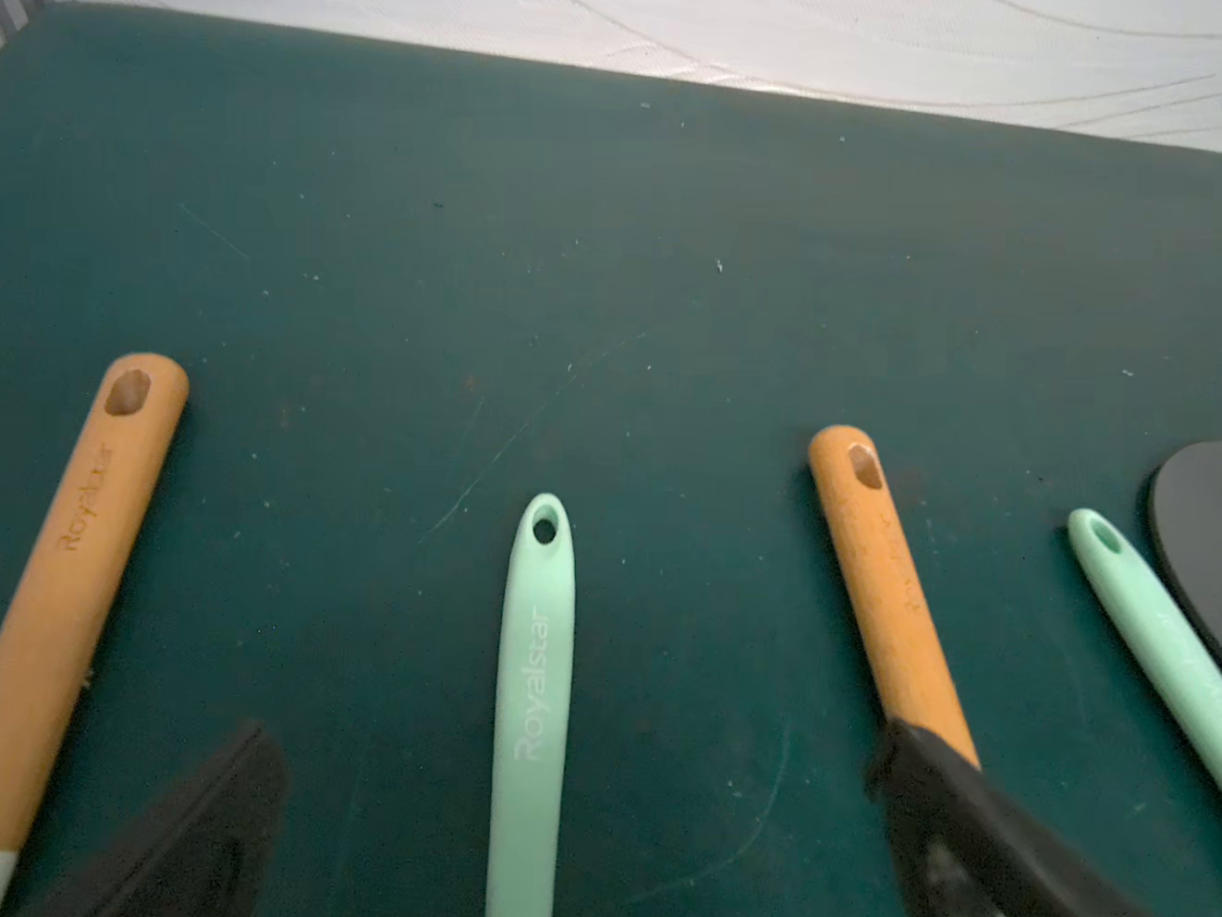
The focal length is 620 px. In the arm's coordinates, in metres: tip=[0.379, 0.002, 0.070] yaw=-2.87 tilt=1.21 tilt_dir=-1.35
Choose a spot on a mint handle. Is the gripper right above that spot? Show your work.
Mint handle: pixel (534, 690)
Going straight down, the gripper lands at: (548, 838)
Offset right in the picture: about -0.005 m
Offset up in the picture: about 0.028 m
Picture right, in the arm's axes = (cos(yaw), sin(yaw)) = (cos(-2.87), sin(-2.87)) = (-0.963, -0.268)
Picture up, in the arm's axes = (-sin(yaw), cos(yaw)) = (0.268, -0.963)
Move = offset right * picture right + offset up * picture up = -0.005 * (-0.963, -0.268) + 0.028 * (0.268, -0.963) = (0.012, -0.026) m
New position = tip + move = (0.379, 0.002) + (0.012, -0.026) = (0.391, -0.024) m
Length of the move = sqrt(0.012^2 + (-0.026)^2) = 0.029 m
Lined up (within 0.02 m)? 0.029 >= 0.02, so no
